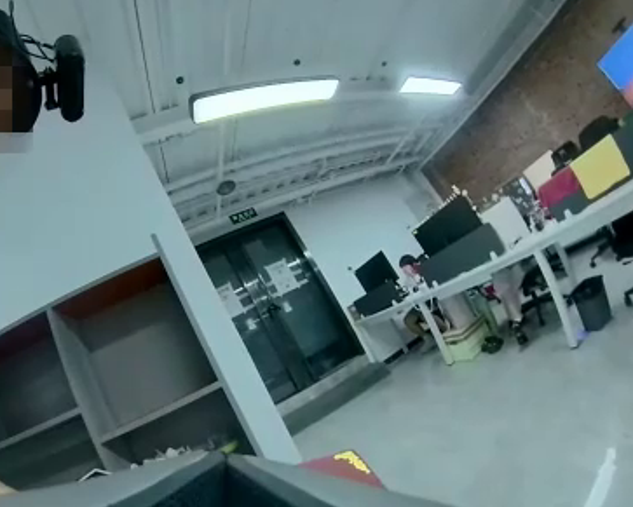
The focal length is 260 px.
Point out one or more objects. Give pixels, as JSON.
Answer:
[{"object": "red book", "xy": [344, 471]}]

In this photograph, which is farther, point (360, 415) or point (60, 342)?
point (360, 415)

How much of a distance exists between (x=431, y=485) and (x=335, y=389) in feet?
6.72

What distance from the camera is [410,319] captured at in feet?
11.29

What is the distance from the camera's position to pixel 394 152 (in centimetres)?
444.4

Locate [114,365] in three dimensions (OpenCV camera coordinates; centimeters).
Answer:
(-42.6, 22.8, 41.5)

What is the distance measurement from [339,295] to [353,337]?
23.90 inches

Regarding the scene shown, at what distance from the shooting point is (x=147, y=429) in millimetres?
376

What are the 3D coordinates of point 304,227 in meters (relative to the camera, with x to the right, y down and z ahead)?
(-0.173, -0.387, 4.022)

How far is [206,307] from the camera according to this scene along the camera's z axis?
56.3 cm

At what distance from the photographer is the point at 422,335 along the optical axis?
3524 mm

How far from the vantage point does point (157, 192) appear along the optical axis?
2.141ft

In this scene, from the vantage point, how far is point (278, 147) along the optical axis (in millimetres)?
3059

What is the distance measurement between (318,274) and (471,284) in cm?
206.9

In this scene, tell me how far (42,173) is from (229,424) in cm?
92.8

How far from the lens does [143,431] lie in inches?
14.62

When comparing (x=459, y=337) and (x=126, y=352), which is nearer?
(x=126, y=352)

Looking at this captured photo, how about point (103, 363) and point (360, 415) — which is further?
point (360, 415)
